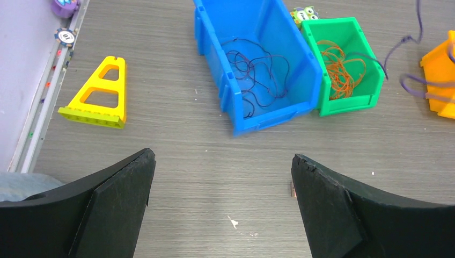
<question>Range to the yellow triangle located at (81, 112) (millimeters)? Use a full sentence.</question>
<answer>The estimated depth of the yellow triangle located at (81, 112) from the camera is 371 millimetres.</answer>
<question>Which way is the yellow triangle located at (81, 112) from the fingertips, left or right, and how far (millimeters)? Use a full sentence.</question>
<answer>Lining my fingers up with the yellow triangle located at (81, 112) takes a sideways move of 232 millimetres left.</answer>
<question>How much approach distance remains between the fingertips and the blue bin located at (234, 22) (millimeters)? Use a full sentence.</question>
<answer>Moving straight along its axis, the tool tip reaches the level of the blue bin located at (234, 22) after 381 millimetres.</answer>
